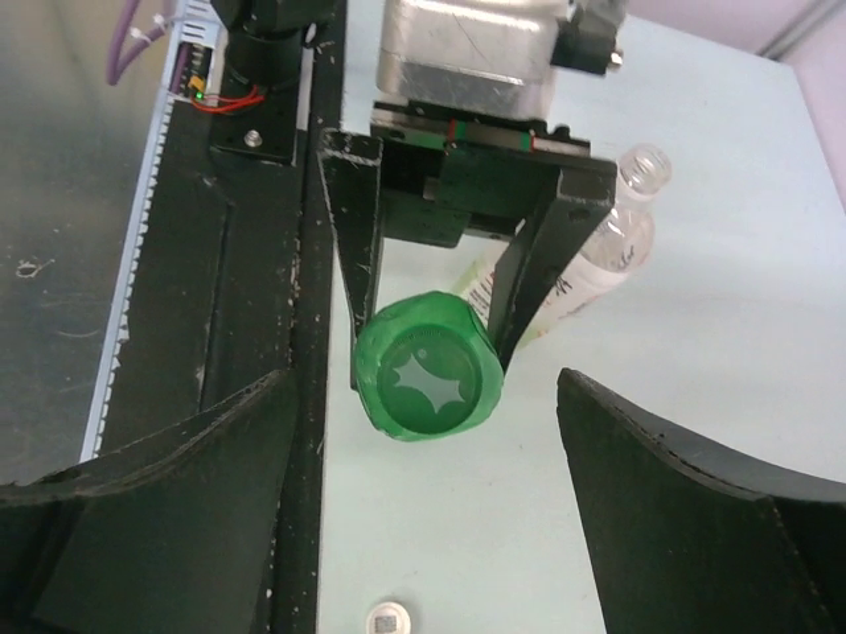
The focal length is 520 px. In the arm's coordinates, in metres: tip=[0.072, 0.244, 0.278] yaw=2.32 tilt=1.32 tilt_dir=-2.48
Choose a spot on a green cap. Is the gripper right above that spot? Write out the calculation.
Green cap: pixel (427, 371)
Going straight down, the gripper lands at: (388, 413)
Offset right in the image ≈ 0.012 m
Offset up in the image ≈ 0.014 m
Image right, in the arm's axes = (cos(yaw), sin(yaw)) = (cos(2.32), sin(2.32)) = (-0.681, 0.732)
Image up, in the arm's axes = (-sin(yaw), cos(yaw)) = (-0.732, -0.681)
Move = offset right · image right + offset up · image up = 0.012 · (-0.681, 0.732) + 0.014 · (-0.732, -0.681) = (-0.018, -0.001) m
New position = tip + move = (0.072, 0.244) + (-0.018, -0.001) = (0.054, 0.243) m
Distance to move = √((-0.018)² + (-0.001)²) = 0.018 m
Lined up (within 0.02 m)? 0.018 < 0.02, so yes
